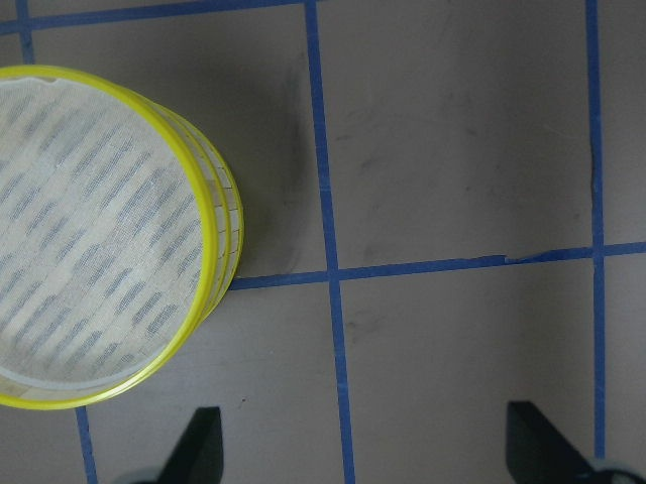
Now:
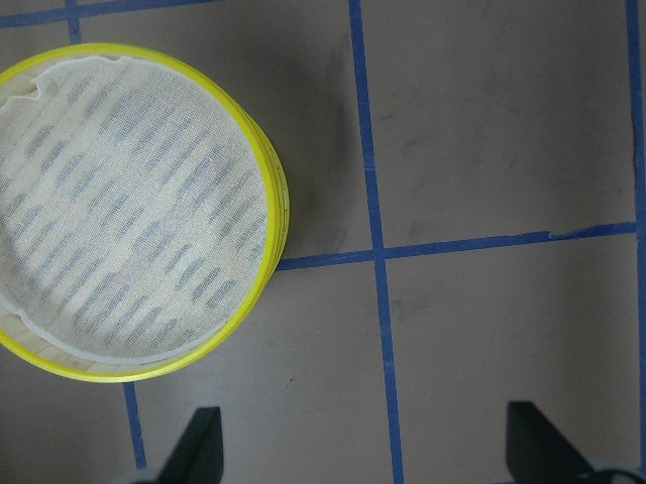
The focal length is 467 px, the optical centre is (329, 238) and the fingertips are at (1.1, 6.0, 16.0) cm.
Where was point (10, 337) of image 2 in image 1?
out of view
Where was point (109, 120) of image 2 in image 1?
[49, 141]
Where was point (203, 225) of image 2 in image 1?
[144, 249]
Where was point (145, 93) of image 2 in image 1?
[86, 114]
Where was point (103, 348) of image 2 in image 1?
[41, 372]
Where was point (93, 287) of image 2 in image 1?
[32, 310]
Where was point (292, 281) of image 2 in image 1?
[245, 301]
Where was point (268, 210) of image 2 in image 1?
[204, 237]
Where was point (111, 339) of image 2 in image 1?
[50, 363]
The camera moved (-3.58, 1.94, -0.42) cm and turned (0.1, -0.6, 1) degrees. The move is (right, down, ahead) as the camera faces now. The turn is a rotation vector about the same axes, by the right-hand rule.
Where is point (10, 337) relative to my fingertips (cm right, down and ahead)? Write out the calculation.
Same point in image 1: out of view, so can't triangulate
Estimated depth ≈ 30.7 cm
Right of the camera = (x - centre x) · depth / focal length = (10 - 329) · 30.7 / 467 = -21.0 cm
Down from the camera = (y - centre y) · depth / focal length = (337 - 238) · 30.7 / 467 = 6.5 cm
From the fingertips = (right, down, depth) - fingertips = (-21.0, 6.5, 30.7) - (1.1, 6.0, 16.0) = (-22.1, 0.5, 14.7) cm
If I closed now, would that point be between the fingertips? no
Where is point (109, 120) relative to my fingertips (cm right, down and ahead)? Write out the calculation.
Same point in image 1: (49, 141)
Lens distortion: small
With the camera's turn undone = (49, 141) rotated by (-0.1, 0.6, -1) degrees = (54, 147)
Disparity in x = 54 - 109 = -55 px
Pixels from centre = 54 - 329 = -275 px
Depth = (focal length · move right - pixels from centre · move ahead) / disparity = (467 · (-3.58) - (-275) · (-0.42)) / (-55) = (-1671.86 - 115.5) / (-55) = -1787.36 / (-55) = 32.5 cm
Right of the camera = (x - centre x) · depth / focal length = (109 - 329) · 32.5 / 467 = -15.3 cm
Down from the camera = (y - centre y) · depth / focal length = (120 - 238) · 32.5 / 467 = -8.2 cm
From the fingertips = (right, down, depth) - fingertips = (-15.3, -8.2, 32.5) - (1.1, 6.0, 16.0) = (-16.4, -14.2, 16.5) cm
If I closed now, would that point be between the fingertips? no
